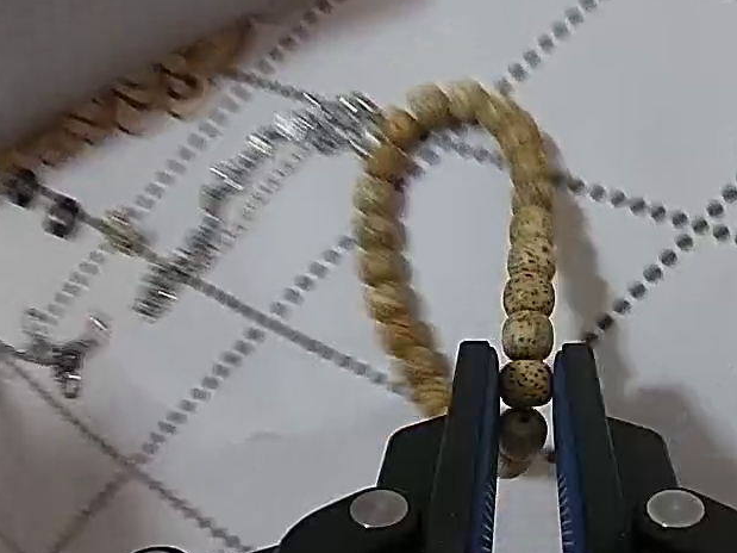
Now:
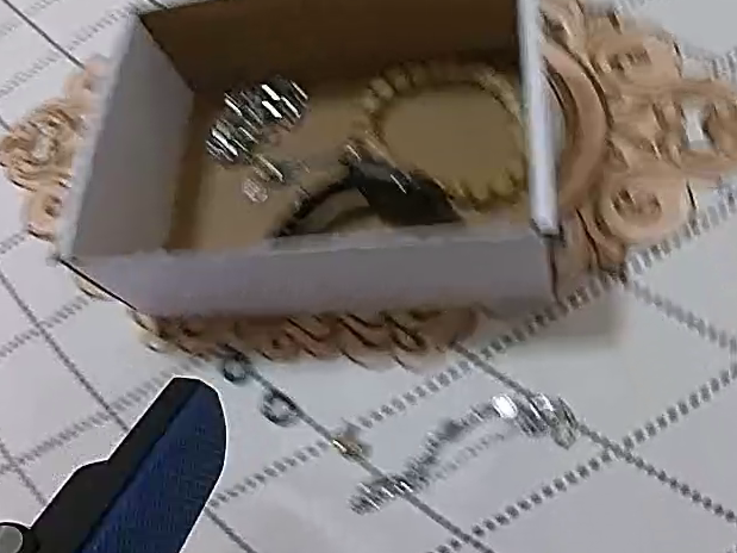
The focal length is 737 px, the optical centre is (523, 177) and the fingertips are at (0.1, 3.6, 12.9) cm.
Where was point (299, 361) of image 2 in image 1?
[78, 156]
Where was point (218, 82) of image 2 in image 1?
out of view
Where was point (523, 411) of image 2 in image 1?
[315, 124]
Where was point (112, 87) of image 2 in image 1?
out of view
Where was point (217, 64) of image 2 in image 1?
out of view
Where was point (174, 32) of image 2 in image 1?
out of view
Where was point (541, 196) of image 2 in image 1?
out of view
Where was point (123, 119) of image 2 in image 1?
out of view
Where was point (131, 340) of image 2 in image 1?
out of view
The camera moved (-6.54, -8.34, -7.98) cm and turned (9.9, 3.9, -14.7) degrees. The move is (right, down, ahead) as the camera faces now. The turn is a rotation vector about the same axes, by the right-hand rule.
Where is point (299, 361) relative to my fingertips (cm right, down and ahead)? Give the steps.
Same point in image 1: (78, 156)
Lens distortion: too large to triangulate
Estimated depth ~ 27.8 cm
Right of the camera ~ -8.9 cm
Down from the camera ~ 7.4 cm
Offset = (right, down, depth) - fingertips = (-8.9, 7.4, 27.8) - (0.1, 3.6, 12.9) = (-9.0, 3.8, 14.9) cm
Between the fingers? no
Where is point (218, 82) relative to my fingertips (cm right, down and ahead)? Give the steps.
Same point in image 1: out of view, so can't triangulate
Estimated depth ~ 33.1 cm
Right of the camera ~ -14.7 cm
Down from the camera ~ -4.5 cm
Offset = (right, down, depth) - fingertips = (-14.7, -4.5, 33.1) - (0.1, 3.6, 12.9) = (-14.8, -8.1, 20.2) cm
Between the fingers? no
